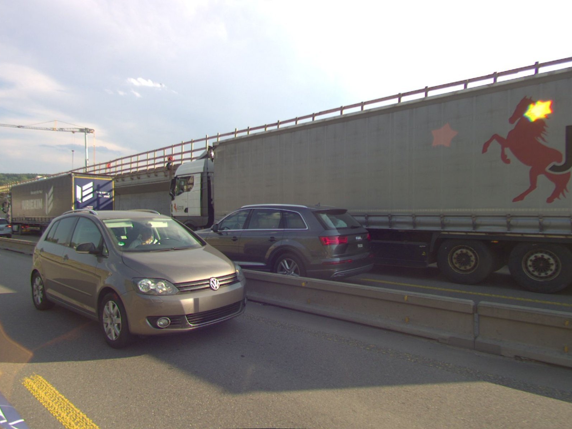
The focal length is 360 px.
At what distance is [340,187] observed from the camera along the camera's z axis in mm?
9328

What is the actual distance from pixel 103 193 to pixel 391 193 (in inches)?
765

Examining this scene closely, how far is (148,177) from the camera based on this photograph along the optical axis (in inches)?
1085

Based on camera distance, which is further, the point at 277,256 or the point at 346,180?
the point at 346,180

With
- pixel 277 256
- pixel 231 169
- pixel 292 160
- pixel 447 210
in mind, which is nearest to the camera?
pixel 277 256

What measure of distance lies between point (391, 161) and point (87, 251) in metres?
6.55

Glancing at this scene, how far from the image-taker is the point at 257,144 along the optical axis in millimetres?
11031

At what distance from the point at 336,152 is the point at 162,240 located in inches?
208

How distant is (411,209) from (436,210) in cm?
54

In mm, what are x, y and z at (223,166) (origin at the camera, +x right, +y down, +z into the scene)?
(-2136, -1625, 12184)

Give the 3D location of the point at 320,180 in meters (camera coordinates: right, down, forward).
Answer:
(0.94, -0.90, 9.71)

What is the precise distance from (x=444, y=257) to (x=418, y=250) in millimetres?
738

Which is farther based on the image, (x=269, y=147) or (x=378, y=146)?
(x=269, y=147)

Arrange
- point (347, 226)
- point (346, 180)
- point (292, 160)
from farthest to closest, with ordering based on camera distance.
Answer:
point (292, 160)
point (346, 180)
point (347, 226)

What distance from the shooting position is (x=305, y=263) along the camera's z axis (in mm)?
6563

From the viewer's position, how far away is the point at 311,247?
640 centimetres

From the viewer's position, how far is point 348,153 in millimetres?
9168

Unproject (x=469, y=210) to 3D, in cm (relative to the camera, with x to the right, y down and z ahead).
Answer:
(377, -9, 751)

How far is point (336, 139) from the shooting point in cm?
939

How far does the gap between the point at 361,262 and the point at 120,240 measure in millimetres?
4274

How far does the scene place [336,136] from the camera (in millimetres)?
9404

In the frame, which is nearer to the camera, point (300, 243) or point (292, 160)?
point (300, 243)

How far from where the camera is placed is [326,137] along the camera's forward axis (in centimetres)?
961
